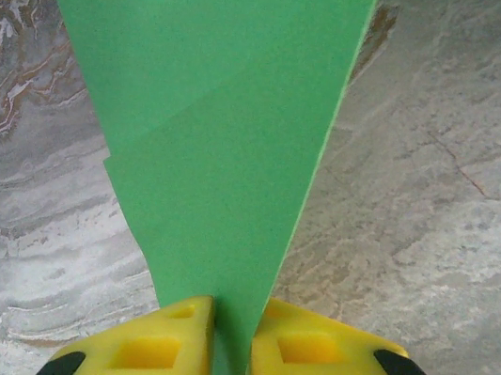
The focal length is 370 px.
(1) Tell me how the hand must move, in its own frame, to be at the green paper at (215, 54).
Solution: 3 mm to the left, 58 mm up and 37 mm forward
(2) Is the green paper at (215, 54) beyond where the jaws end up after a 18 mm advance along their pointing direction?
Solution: yes
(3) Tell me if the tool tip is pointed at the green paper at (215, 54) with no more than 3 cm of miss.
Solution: no
